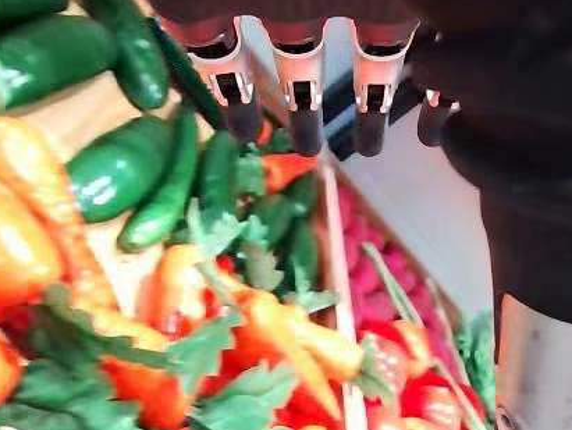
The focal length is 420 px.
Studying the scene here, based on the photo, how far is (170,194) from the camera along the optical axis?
1.212 feet

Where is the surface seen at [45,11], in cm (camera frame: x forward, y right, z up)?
(37.9, -18.5, 15.7)

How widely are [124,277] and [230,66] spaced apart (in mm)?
224

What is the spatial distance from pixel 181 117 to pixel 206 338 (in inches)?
11.48

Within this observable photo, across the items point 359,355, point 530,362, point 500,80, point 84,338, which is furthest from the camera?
point 359,355

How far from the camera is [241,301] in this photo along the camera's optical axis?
11.39 inches

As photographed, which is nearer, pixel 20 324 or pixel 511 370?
pixel 511 370

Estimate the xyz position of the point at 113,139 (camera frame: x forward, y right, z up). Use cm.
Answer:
(34.7, -12.7, 5.5)

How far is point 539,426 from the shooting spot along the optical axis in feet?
0.272

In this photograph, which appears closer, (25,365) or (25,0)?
(25,365)

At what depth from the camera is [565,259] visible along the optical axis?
0.208 feet

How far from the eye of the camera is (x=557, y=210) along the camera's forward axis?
0.192 ft

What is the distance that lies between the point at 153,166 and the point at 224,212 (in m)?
0.067

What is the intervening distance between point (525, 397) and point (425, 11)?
0.078m

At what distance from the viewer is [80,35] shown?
0.381m

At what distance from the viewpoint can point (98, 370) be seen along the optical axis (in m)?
0.204

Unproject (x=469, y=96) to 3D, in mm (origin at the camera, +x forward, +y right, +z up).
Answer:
(60, 27, 17)

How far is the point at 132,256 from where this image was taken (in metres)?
0.336

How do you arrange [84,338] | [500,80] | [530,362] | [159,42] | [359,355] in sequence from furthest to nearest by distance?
[159,42]
[359,355]
[84,338]
[530,362]
[500,80]

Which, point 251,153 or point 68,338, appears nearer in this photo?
point 68,338

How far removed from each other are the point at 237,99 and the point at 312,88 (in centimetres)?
2.8

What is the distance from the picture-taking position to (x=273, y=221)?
1.489 feet
